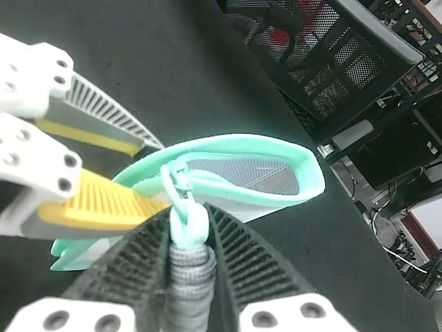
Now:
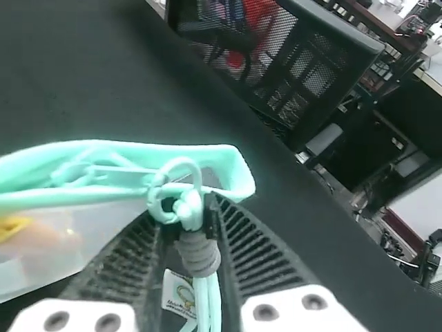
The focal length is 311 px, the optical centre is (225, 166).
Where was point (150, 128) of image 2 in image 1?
[193, 103]
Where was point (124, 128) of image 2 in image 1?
[171, 101]
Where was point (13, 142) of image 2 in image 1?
hidden
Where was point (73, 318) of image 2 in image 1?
on the gripper
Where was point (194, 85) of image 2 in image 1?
[236, 64]
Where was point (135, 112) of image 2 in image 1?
[181, 87]
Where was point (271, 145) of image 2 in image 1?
[301, 130]
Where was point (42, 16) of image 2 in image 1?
out of view
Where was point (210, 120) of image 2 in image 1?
[247, 100]
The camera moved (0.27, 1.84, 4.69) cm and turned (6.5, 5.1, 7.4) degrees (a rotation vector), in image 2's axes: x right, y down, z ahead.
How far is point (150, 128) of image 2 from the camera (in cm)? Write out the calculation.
In image 1: (193, 103)
Lens distortion: small
With the camera's turn undone = (193, 103) rotated by (-6.5, -5.1, -7.4) degrees = (160, 145)
Parallax in y = 145 - 128 = 17 px
Pixels from centre = 145 - 166 = -21 px
Depth = (focal length · move down - pixels from centre · move ahead) / parallax = (311 · 1.84 - (-21) · 4.69) / 17 = (572.24 - (-98.49)) / 17 = 670.73 / 17 = 39.5 cm
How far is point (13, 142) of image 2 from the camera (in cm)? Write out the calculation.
In image 1: hidden, so can't triangulate
Estimated depth ≈ 30.9 cm
